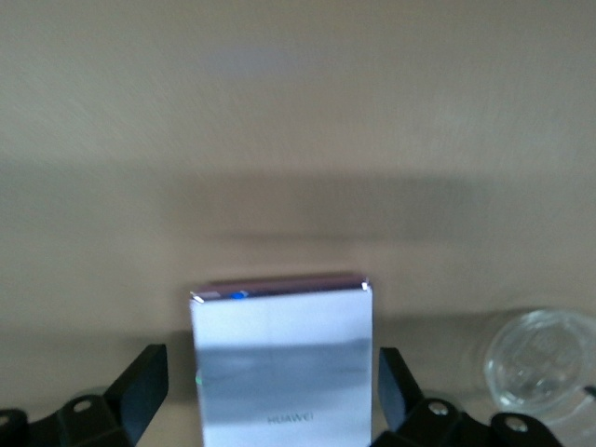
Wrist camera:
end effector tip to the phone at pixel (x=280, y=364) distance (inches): 0.3
